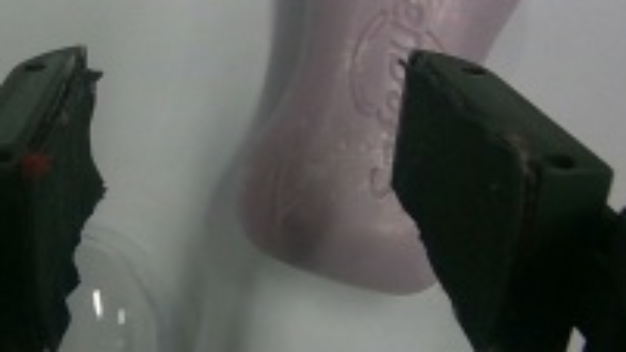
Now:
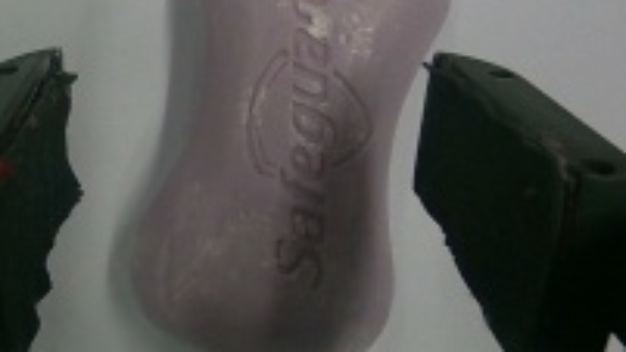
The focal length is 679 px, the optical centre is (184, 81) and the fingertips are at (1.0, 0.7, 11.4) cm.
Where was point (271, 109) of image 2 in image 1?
[371, 59]
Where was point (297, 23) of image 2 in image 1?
out of view
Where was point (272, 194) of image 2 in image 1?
[369, 130]
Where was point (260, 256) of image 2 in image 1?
[356, 182]
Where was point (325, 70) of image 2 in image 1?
[418, 28]
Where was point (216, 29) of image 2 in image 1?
out of view
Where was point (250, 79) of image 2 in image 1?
[354, 33]
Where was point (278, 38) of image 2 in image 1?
[379, 1]
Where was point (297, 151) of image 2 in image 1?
[392, 95]
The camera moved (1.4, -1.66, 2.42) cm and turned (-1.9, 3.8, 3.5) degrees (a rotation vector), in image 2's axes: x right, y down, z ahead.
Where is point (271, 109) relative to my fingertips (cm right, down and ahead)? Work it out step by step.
Same point in image 1: (371, 59)
Lens distortion: small
Without the rotation = (371, 59) rotated by (1.9, -3.8, -3.5) degrees = (321, 27)
Parallax in y = 27 - 109 = -82 px
Pixels from centre = 27 - 81 = -54 px
Depth = (focal length × move down - pixels from centre × move ahead) / parallax = (679 × (-1.66) - (-54) × 2.42) / (-82) = (-1127.14 - (-130.68)) / (-82) = -996.46 / (-82) = 12.2 cm
Right of the camera = (x - centre x) × depth / focal length = (271 - 184) × 12.2 / 679 = 1.6 cm
Down from the camera = (y - centre y) × depth / focal length = (109 - 81) × 12.2 / 679 = 0.5 cm
Offset = (right, down, depth) - fingertips = (1.6, 0.5, 12.2) - (1.0, 0.7, 11.4) = (0.6, -0.2, 0.8) cm
Would closing now pinch that exact spot? maybe
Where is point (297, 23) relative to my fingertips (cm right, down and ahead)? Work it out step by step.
Same point in image 1: out of view, so can't triangulate
Depth by eye ≈ 12.3 cm
Right of the camera = (x - centre x) × depth / focal length = (297 - 184) × 12.3 / 679 = 2.0 cm
Down from the camera = (y - centre y) × depth / focal length = (23 - 81) × 12.3 / 679 = -1.1 cm
Offset = (right, down, depth) - fingertips = (2.0, -1.1, 12.3) - (1.0, 0.7, 11.4) = (1.0, -1.8, 0.9) cm
Would closing now pinch that exact spot? maybe
